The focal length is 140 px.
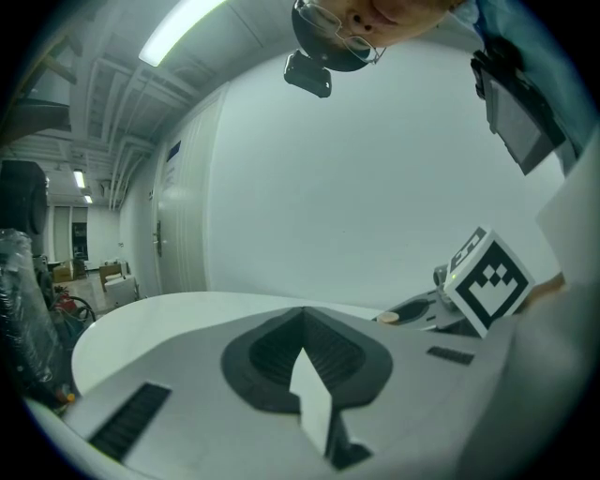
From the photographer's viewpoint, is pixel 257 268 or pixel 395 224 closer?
pixel 395 224

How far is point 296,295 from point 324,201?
295 millimetres

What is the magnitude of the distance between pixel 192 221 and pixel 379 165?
71.1cm

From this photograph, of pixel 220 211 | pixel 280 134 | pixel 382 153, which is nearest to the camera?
pixel 382 153

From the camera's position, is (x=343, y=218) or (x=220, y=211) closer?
(x=343, y=218)

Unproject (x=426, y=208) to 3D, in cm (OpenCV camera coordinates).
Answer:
(31.8, -8.3, 28.9)

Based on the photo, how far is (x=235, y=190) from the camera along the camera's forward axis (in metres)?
0.438

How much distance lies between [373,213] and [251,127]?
480 mm

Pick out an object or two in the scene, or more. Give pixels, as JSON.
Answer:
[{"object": "cap", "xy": [389, 318]}]

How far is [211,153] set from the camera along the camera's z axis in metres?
0.455

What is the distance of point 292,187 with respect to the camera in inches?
15.08

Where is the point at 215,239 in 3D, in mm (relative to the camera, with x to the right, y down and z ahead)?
(-330, -6, 491)

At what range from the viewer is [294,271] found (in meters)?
0.414

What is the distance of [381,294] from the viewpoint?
0.347 meters

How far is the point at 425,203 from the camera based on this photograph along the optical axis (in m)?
0.288

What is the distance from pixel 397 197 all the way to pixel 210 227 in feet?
2.041

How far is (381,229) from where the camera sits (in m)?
0.330

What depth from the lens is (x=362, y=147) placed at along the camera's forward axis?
31.5 centimetres
